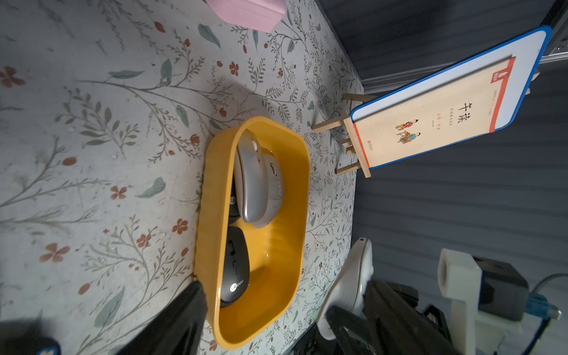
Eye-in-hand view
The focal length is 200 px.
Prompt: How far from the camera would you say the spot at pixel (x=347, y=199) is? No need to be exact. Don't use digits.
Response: sixty-seven centimetres

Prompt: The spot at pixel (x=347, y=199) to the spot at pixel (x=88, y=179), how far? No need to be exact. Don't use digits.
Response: sixty-three centimetres

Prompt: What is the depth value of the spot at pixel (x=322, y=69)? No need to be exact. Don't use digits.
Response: forty-seven centimetres

